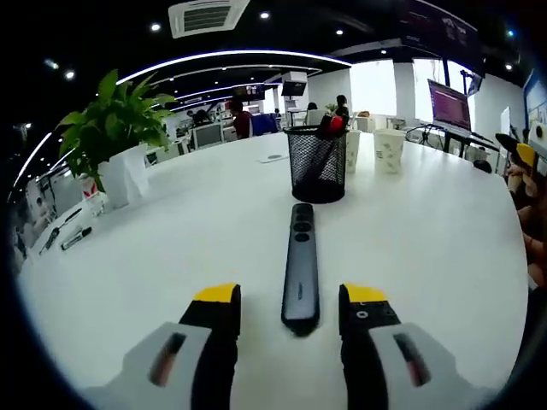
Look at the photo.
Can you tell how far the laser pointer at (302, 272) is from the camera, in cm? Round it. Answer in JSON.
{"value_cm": 13}

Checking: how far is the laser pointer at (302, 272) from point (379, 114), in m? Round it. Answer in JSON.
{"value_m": 5.36}

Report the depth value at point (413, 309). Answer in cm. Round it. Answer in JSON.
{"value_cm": 9}

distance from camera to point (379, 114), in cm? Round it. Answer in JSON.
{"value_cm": 401}

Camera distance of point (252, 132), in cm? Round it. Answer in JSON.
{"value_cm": 224}

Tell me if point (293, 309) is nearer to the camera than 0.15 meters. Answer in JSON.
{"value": true}

